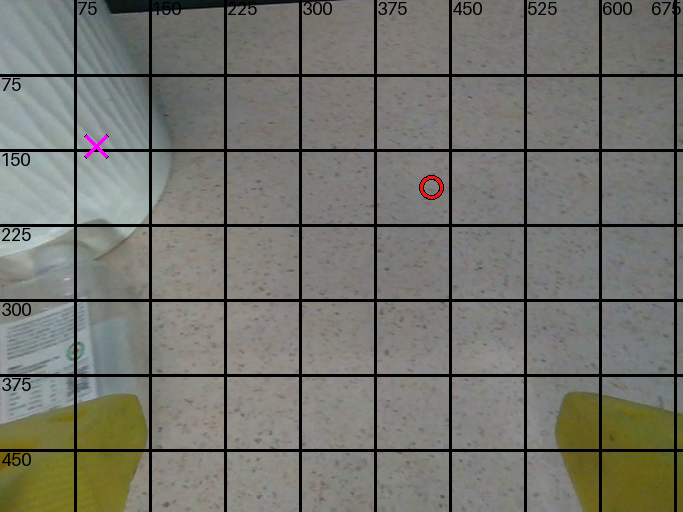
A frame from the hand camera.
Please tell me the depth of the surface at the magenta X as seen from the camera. 28.7 cm
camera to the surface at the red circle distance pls 37.0 cm
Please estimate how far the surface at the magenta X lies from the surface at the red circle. 26.3 cm
